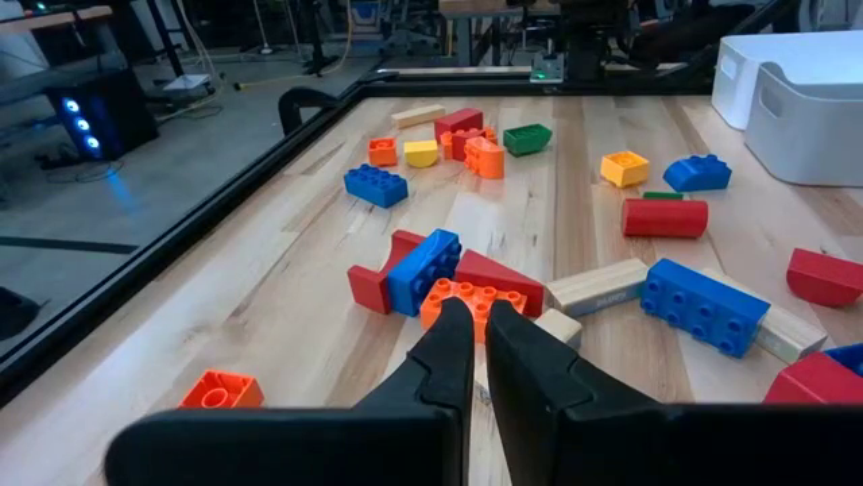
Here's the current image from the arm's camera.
Is the tool tip closer to the long blue block at (x=705, y=308) or the red block at (x=825, y=277)?
long blue block

How far is the red cylinder laterally from where the fingertips are (inches)?
6.5 to the right

Along the approach vector, what's the offset from the TCP to the red cylinder (inches)?
9.4

